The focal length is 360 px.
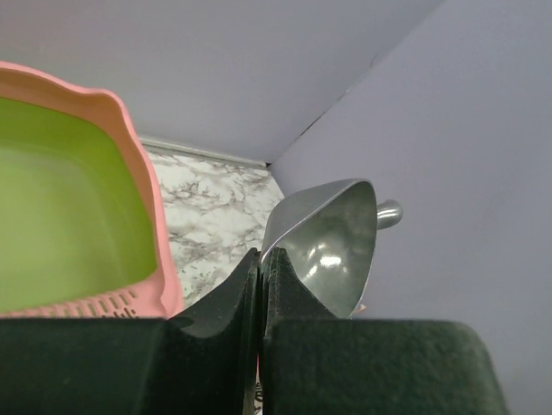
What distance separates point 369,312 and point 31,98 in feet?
2.671

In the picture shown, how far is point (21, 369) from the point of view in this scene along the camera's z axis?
0.031 meters

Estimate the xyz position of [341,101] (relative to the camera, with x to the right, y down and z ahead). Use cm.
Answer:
(17.9, -28.6, 96.3)

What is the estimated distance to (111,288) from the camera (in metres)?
0.483

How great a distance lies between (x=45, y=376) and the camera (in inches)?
1.19

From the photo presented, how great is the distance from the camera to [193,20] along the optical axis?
0.574 meters

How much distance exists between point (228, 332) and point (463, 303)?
0.848m

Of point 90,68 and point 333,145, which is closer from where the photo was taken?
point 90,68

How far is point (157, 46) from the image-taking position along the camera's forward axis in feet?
1.917

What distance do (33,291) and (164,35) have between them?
41.8cm

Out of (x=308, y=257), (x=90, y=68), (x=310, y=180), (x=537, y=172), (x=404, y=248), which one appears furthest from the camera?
(x=310, y=180)

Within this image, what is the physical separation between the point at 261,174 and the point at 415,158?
407 millimetres

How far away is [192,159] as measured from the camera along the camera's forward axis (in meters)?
0.808

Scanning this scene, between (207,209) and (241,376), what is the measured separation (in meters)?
0.689

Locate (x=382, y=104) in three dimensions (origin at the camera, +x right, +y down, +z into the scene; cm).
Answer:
(26.9, -26.0, 89.3)

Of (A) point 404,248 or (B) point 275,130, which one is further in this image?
(B) point 275,130

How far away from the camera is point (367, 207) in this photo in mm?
222

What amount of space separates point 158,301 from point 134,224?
14.6 cm

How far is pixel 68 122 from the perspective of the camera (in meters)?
0.518

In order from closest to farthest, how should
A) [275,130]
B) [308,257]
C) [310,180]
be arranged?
[308,257] → [275,130] → [310,180]

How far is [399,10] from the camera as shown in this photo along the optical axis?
2.552ft

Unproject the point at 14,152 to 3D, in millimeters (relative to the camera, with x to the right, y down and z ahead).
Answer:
(-365, -77, 499)
